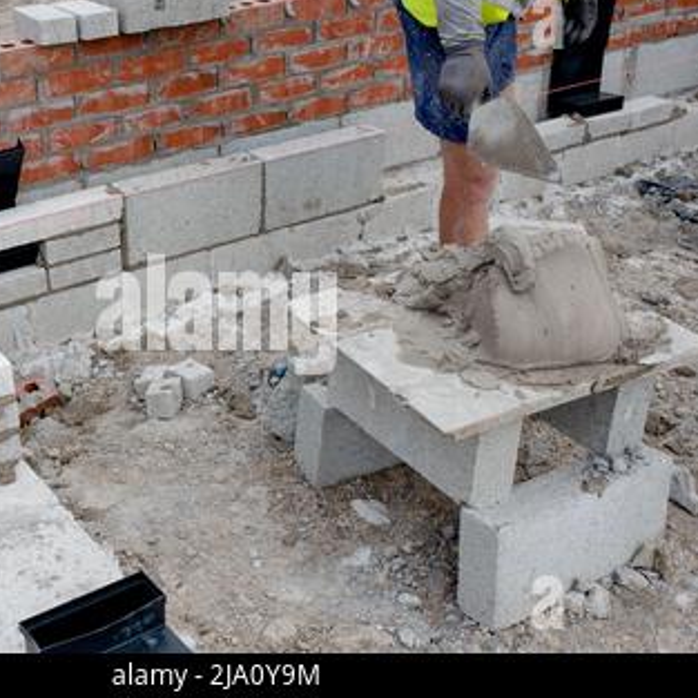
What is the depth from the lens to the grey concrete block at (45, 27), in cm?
452.3
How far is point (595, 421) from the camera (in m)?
3.506
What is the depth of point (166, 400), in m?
4.348
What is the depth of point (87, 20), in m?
4.586
